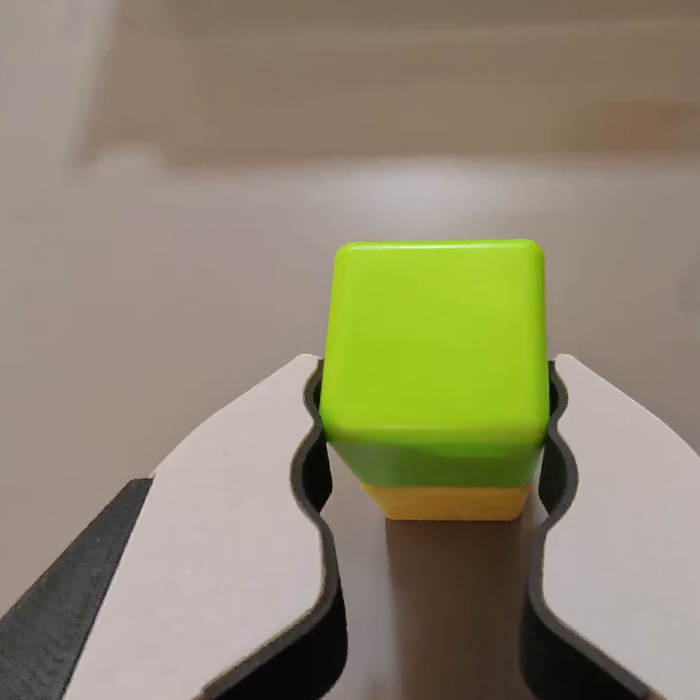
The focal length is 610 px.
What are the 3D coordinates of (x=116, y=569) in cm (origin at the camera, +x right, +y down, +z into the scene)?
(-2.9, 2.9, 8.1)

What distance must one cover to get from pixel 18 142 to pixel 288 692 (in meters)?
0.272

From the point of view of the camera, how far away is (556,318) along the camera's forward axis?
19.8 centimetres

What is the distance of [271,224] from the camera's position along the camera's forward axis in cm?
23.7

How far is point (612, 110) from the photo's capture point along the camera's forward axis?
23.0 cm

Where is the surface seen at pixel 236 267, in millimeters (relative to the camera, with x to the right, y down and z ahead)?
(-38, -28, 232)

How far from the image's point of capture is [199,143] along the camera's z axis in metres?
0.261

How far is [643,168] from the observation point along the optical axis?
0.709 feet

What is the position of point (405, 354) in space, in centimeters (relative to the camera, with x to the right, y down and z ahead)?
(1.1, 0.1, 11.1)

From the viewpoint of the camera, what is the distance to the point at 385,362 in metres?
0.111

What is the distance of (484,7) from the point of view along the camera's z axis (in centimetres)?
26.5

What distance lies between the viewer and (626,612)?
0.065 metres

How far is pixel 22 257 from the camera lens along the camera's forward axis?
252 millimetres
